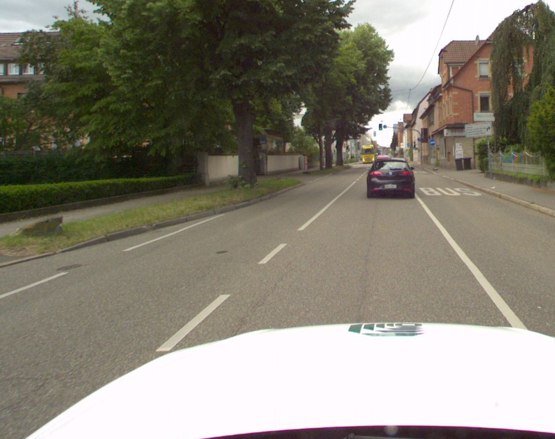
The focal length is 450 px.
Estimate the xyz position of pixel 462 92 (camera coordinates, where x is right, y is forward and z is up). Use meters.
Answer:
(15.98, 35.69, 10.71)

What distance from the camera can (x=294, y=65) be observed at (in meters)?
16.6

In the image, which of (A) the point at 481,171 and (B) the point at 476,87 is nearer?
(A) the point at 481,171

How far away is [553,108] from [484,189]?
502 centimetres

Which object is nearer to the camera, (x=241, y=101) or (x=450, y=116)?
(x=241, y=101)

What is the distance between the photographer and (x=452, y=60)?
38295 mm

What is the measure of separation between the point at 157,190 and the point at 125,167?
5.72 metres

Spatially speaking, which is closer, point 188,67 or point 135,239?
point 135,239

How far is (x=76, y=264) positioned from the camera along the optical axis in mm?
8576

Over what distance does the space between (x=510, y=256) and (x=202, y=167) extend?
21.1 meters

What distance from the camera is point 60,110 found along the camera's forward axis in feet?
79.8

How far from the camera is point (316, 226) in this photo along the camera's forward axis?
10034 mm

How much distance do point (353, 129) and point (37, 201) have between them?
45.2 m

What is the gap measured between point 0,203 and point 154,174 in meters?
12.7

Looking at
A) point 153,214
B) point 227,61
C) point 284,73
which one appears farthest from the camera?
point 227,61

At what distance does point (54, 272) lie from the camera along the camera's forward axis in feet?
26.8

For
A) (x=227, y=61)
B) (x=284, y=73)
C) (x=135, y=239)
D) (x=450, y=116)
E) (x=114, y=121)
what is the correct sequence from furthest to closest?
(x=450, y=116), (x=114, y=121), (x=227, y=61), (x=284, y=73), (x=135, y=239)

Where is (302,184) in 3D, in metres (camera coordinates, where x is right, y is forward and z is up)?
(1.57, 26.00, 1.97)

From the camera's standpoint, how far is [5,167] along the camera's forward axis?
27679 mm

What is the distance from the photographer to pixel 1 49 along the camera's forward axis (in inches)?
1740

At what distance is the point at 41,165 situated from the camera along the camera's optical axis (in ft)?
89.3

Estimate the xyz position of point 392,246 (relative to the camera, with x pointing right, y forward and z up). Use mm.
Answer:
(1948, 7405, -447)

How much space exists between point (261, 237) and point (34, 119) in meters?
24.0
